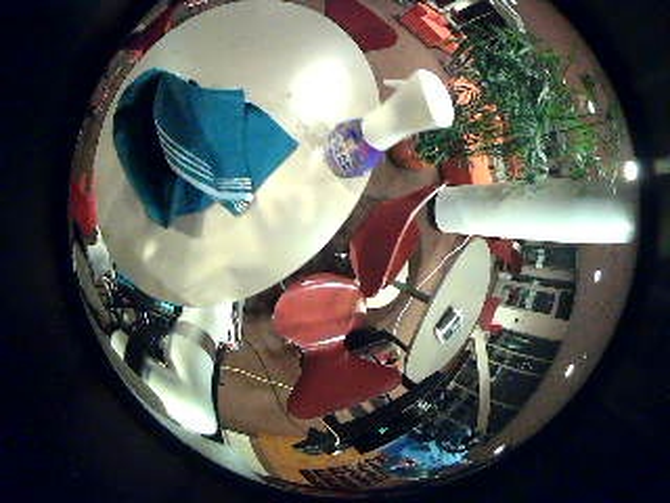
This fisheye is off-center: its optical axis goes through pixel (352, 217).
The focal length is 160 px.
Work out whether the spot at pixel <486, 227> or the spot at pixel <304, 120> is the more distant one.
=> The spot at pixel <486, 227>.
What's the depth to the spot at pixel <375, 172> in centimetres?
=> 132 cm.
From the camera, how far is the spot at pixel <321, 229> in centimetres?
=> 32 cm.
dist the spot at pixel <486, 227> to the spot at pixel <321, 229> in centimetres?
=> 147 cm.
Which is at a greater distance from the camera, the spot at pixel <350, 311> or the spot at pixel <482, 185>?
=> The spot at pixel <482, 185>.
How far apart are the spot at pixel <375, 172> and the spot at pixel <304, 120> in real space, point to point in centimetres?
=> 107 cm.
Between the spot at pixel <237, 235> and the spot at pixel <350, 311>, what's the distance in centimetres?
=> 76 cm.
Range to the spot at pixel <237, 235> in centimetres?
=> 24 cm.
